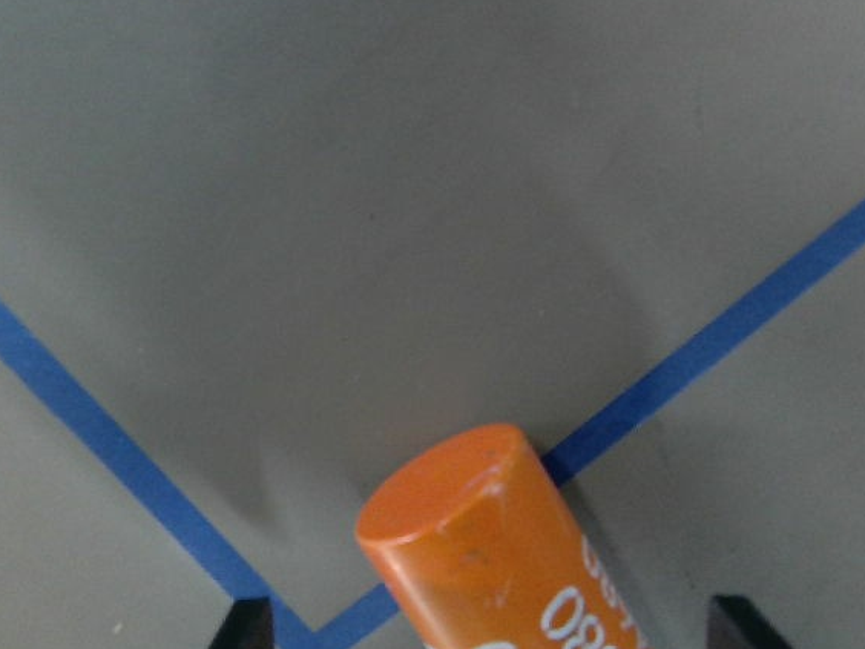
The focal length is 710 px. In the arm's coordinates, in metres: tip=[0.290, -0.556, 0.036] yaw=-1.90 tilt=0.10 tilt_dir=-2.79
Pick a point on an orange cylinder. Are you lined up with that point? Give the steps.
Orange cylinder: at (470, 533)
Where the gripper would land: (492, 606)
Gap right in the picture ≈ -0.006 m
Gap up in the picture ≈ 0.023 m
Picture right, in the arm's axes = (cos(yaw), sin(yaw)) = (cos(-1.90), sin(-1.90)) = (-0.323, -0.946)
Picture up, in the arm's axes = (-sin(yaw), cos(yaw)) = (0.946, -0.323)
Move = gap right × picture right + gap up × picture up = -0.006 × (-0.323, -0.946) + 0.023 × (0.946, -0.323) = (0.024, -0.002) m
New position = tip + move = (0.290, -0.556) + (0.024, -0.002) = (0.314, -0.558) m
Distance to move = √(0.024² + (-0.002)²) = 0.024 m
Lined up (within 0.02 m)? 0.024 ≥ 0.02, so no
